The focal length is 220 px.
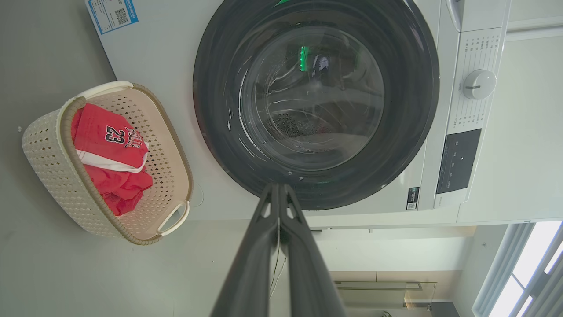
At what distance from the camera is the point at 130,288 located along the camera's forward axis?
1.620ft

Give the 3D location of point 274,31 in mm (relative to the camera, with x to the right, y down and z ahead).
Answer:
(-16, -260, 406)

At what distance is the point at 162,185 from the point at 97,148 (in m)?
0.18

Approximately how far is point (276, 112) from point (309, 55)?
134 millimetres

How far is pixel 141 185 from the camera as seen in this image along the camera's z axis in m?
0.46

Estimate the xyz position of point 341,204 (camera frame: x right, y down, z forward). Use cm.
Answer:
(13.3, 8.6, 49.1)

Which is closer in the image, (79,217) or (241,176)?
(79,217)

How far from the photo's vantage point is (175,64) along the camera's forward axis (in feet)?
1.49

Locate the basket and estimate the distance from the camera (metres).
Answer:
(44, 145), 0.295 metres

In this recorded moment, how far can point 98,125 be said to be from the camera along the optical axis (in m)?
0.35

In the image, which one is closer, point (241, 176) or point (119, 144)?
point (119, 144)

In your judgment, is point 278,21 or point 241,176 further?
point 241,176

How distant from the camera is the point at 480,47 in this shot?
38.5 cm

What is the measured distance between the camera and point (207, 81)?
0.44 meters

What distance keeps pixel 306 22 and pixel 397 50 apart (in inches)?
6.83

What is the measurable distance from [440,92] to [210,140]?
49.0 cm

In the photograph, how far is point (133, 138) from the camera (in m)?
0.41

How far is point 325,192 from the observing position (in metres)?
0.50
